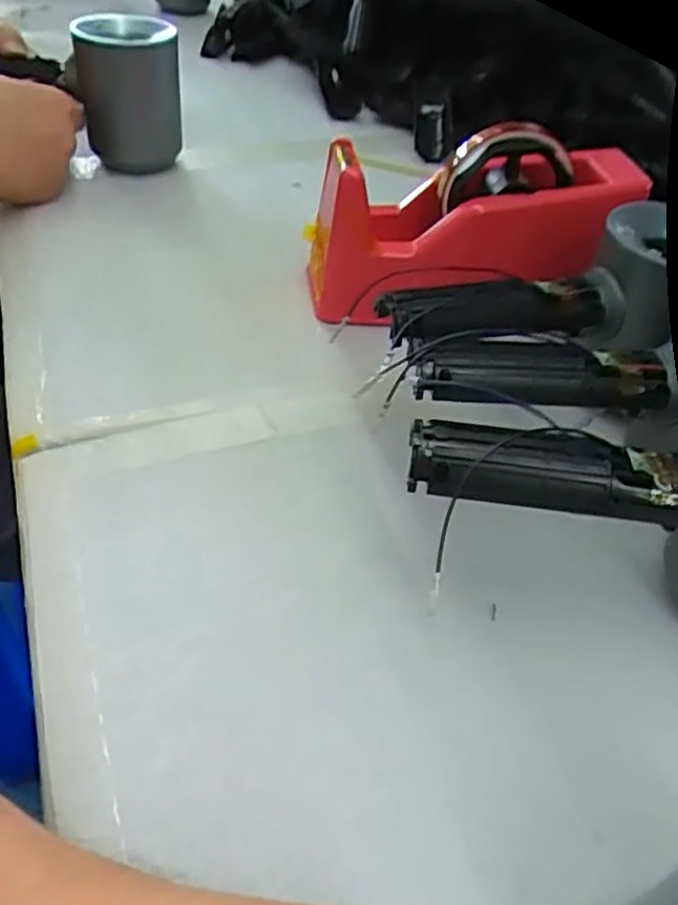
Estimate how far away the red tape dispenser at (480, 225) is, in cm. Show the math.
Endpoints: (309, 225), (647, 199)
Physical size ≈ 20.7 cm
Size in pixels = sqrt((647 - 309)^2 + (225 - 199)^2) = 339 px
Focal length ≈ 720 px
Depth = focal length * physical size / size in pixels = 720 * 20.7 / 339 = 44.0 cm
